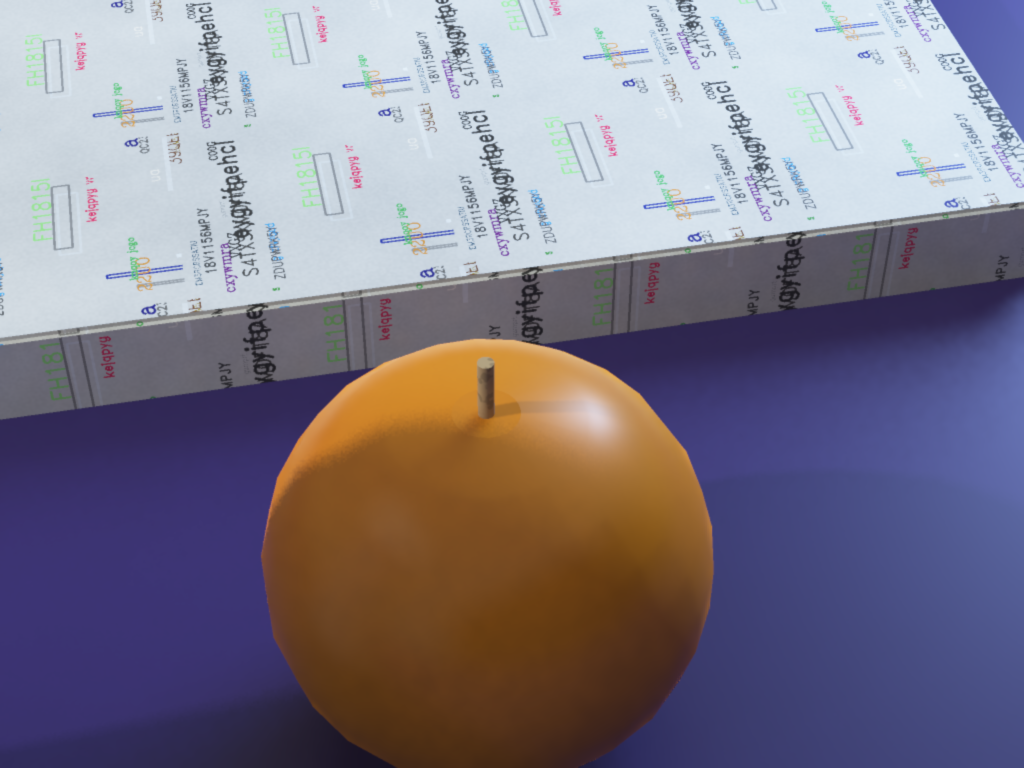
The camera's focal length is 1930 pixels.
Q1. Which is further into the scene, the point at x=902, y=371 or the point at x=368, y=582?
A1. point at x=902, y=371

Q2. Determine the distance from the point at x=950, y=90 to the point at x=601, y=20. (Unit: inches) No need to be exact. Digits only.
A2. 3

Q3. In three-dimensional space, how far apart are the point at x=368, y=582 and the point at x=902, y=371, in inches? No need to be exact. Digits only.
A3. 6

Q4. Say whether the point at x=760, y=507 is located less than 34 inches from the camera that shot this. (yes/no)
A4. yes

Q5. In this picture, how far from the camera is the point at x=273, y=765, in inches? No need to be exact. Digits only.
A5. 13

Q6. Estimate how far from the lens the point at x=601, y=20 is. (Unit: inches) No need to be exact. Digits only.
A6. 17

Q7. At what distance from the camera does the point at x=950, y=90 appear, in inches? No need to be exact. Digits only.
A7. 17

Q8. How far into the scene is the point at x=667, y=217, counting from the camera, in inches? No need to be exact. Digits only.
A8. 15

